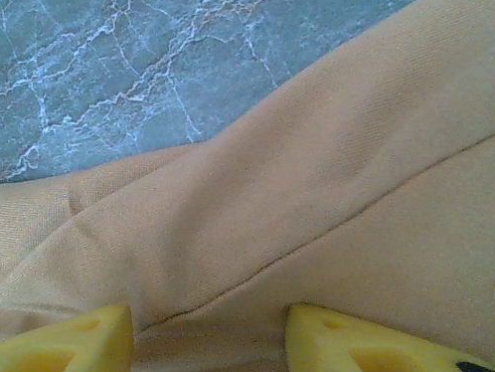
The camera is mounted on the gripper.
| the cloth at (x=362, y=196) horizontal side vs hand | right |
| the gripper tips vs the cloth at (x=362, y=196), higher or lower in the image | lower |
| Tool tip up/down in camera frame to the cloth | up |
